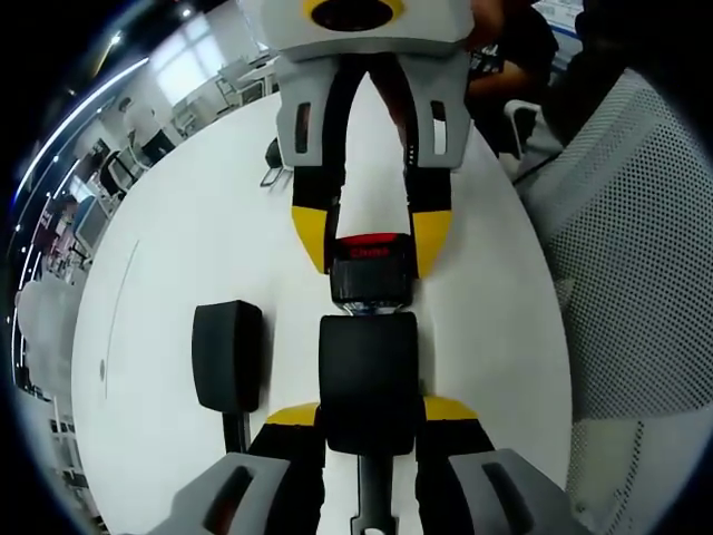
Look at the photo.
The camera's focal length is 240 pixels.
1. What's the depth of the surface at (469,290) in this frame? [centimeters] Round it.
14cm or so.
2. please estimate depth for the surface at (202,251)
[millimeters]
197mm or so.
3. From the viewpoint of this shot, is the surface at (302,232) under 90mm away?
No.
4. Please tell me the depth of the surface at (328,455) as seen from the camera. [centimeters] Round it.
I'd estimate 11cm.
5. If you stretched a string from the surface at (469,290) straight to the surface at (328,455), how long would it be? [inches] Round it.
approx 5in
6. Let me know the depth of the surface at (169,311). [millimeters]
Looks like 175mm.
